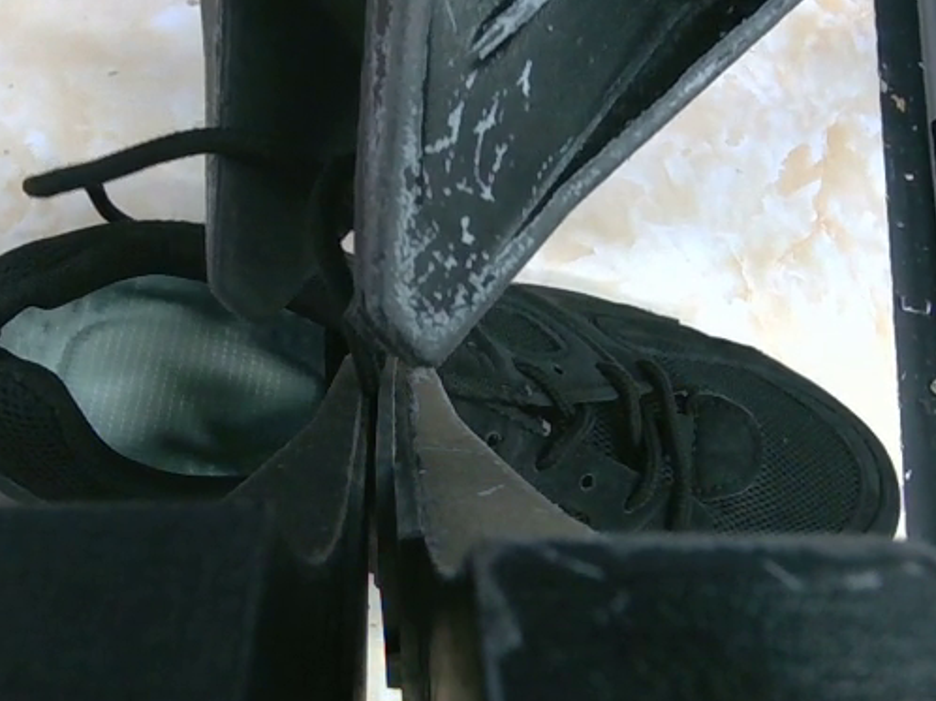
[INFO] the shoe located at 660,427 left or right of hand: right
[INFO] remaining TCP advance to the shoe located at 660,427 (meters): 0.024
